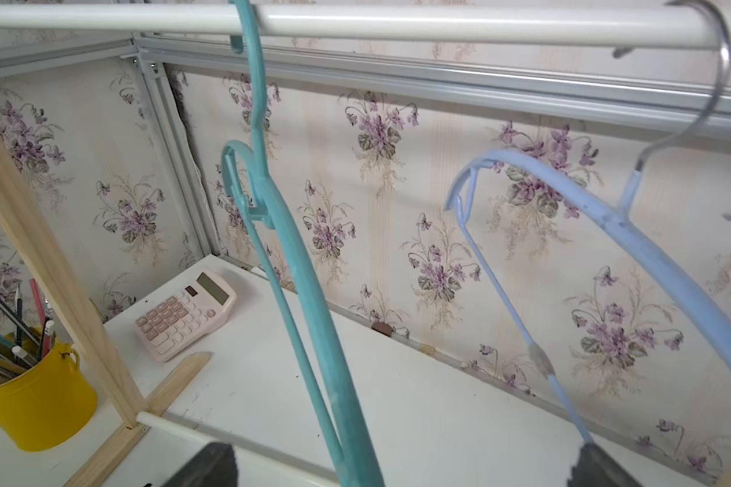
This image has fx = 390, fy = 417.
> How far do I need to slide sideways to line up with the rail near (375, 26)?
Left 0.010 metres.
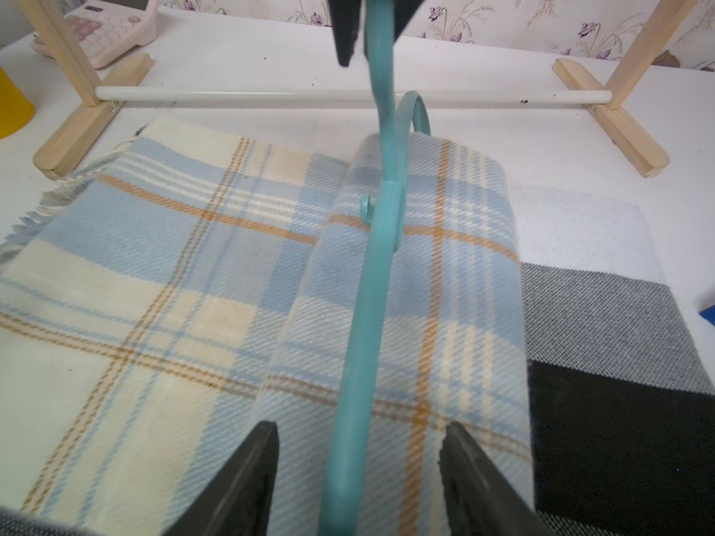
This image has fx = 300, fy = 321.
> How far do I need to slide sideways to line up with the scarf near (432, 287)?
Right 0.041 metres.
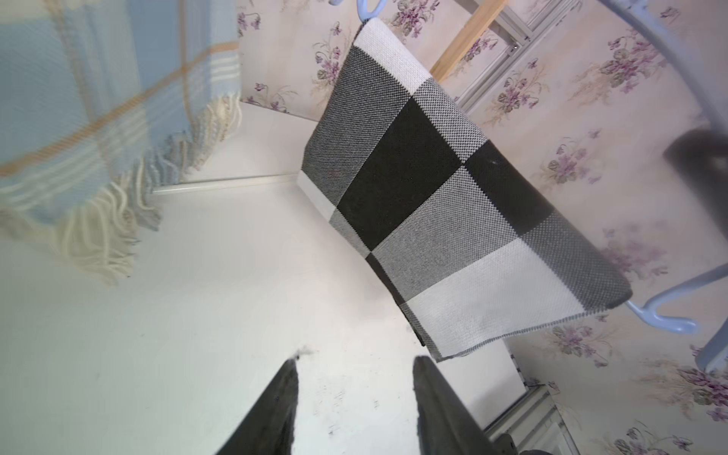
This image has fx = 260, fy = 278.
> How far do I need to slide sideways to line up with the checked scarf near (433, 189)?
Right 0.067 metres.
